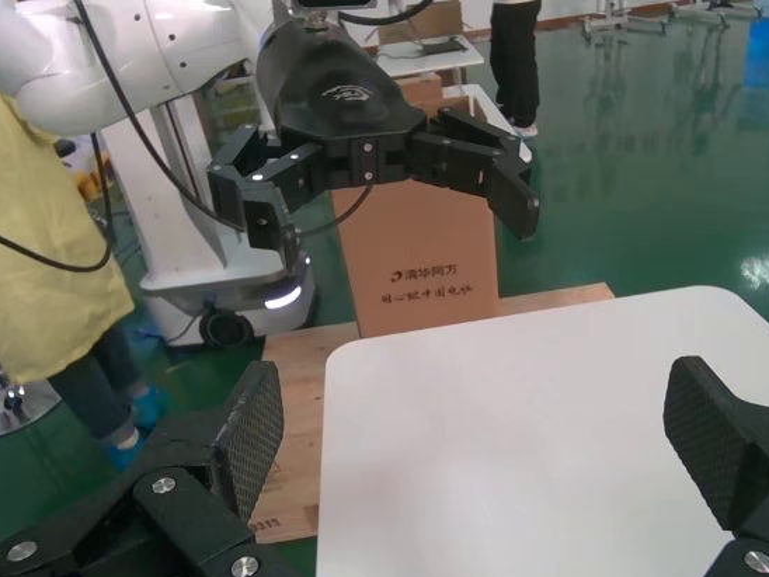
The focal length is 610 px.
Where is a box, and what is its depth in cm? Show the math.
Position in the image: (417, 235)
Edges: (347, 265), (494, 241)
Size in pixels = sqrt((494 - 347)^2 + (265 - 241)^2) = 149 px
Actual size: about 37.4 cm
Depth = focal length * actual size / size in pixels = 610 * 37.4 / 149 = 153.1 cm
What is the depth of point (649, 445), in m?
0.631
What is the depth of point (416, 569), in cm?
52.6
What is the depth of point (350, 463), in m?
0.636
